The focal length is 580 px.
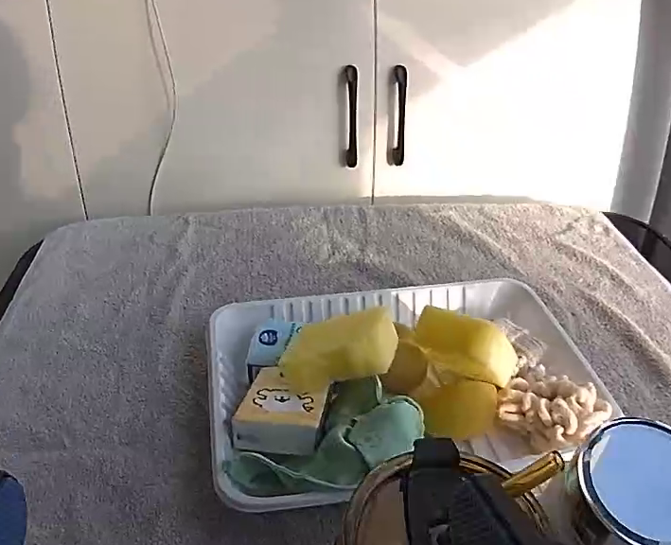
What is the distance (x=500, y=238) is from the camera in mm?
621

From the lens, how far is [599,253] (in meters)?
0.606

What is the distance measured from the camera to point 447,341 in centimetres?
37.6

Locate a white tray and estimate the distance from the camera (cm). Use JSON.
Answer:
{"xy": [533, 309], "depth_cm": 46.6}

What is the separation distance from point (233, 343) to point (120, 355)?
95 mm

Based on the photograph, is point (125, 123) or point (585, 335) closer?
point (585, 335)

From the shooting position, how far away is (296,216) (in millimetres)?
653

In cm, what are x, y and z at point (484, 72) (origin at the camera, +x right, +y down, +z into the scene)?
(19.4, -25.2, 69.5)

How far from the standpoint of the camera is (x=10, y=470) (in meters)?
0.331

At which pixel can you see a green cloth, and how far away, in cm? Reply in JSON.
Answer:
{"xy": [356, 441], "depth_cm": 30.6}

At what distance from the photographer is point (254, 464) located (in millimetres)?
311

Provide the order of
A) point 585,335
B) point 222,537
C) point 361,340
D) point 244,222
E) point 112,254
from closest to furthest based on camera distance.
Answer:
1. point 222,537
2. point 361,340
3. point 585,335
4. point 112,254
5. point 244,222

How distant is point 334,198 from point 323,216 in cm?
10.9

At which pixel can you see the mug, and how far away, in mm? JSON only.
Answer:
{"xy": [644, 487], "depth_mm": 206}

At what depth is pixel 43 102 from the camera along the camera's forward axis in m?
0.629

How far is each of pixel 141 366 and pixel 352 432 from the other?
7.78 inches

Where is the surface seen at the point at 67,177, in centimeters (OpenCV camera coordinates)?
(-33.8, -12.8, 68.5)

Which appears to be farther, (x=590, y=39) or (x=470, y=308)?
(x=590, y=39)

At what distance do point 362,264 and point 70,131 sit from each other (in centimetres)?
39.8

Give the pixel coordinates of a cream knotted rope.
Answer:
(548, 406)

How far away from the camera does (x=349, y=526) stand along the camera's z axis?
0.199 m
